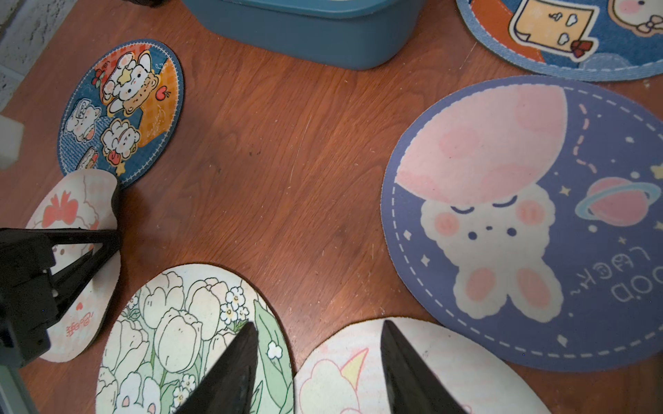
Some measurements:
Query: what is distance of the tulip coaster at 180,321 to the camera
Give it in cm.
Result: Along the camera's viewing axis, the tulip coaster at 180,321 is 19.3cm out.
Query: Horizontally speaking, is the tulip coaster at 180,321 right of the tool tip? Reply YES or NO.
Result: NO
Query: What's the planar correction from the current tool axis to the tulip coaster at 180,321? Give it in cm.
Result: The sideways and vertical offset from the gripper's axis to the tulip coaster at 180,321 is 11.8cm left and 8.0cm down.
